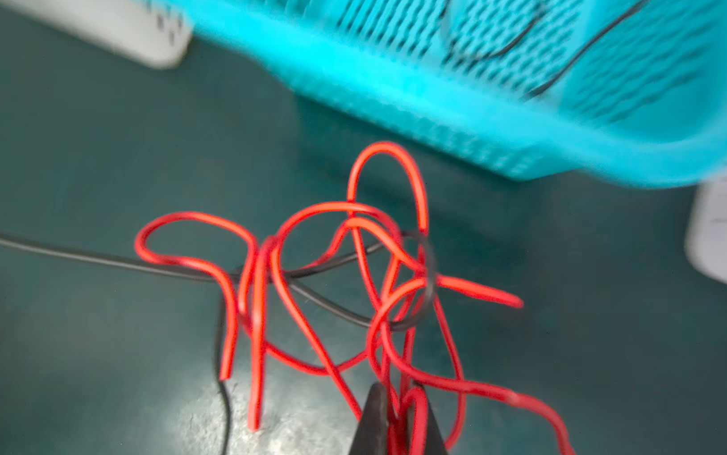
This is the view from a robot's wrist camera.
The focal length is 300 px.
[request] Let me know the depth of the surface at (240, 157). Tell me briefly.
[reply] 23.0 centimetres or so.
[request] how much farther is the surface at (188, 389) compared to the surface at (686, 171)
Tell me briefly.
[reply] by 12.1 centimetres
[request] Compare the surface at (66, 402) with the surface at (679, 86): which one is closer to the camera? Answer in a sentence.
[reply] The surface at (679, 86) is nearer.
[request] Tell me how far into the scene the surface at (151, 379) sits, measured from the camera. Tell me briefly.
[reply] 20.6 centimetres from the camera.
[request] dist the surface at (679, 86) to the surface at (240, 157)? Tell me briefly.
[reply] Roughly 24.4 centimetres in a straight line.
[request] Estimate, in the real 3D scene, the distance from the surface at (188, 389) to the surface at (686, 171). Answer in a sentence.
[reply] That's roughly 26.1 centimetres.
[request] is the camera less than 42 centimetres away from the surface at (171, 444)
True or false?
[reply] True.
